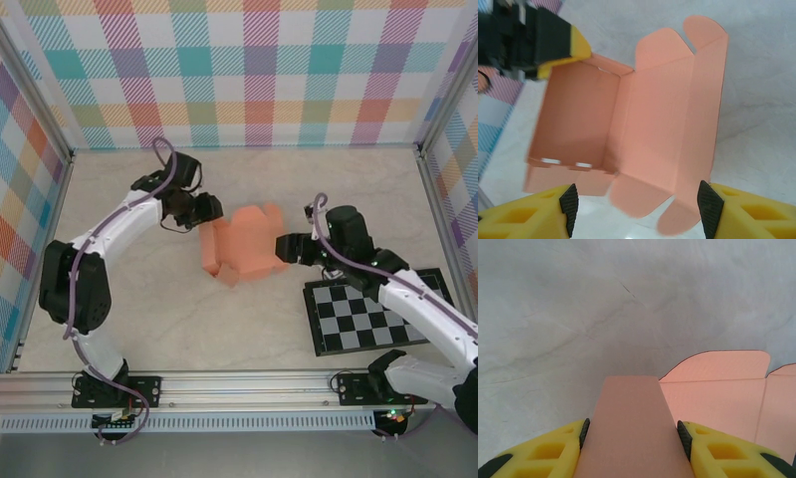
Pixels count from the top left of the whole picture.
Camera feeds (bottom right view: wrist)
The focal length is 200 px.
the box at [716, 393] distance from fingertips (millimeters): 104
